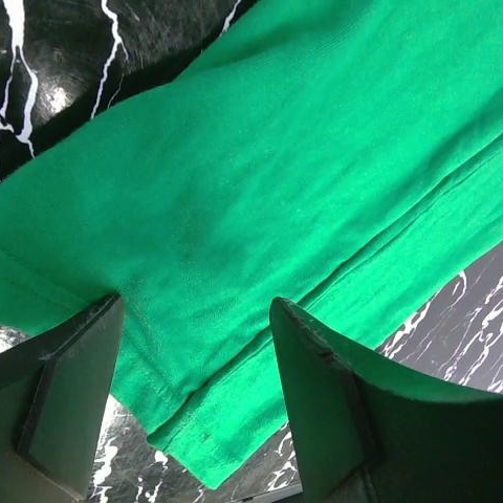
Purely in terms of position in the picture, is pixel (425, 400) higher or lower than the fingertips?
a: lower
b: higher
a

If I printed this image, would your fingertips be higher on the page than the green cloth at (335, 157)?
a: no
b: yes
a

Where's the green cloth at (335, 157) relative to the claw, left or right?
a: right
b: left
a

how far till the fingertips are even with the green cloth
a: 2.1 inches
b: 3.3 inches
a

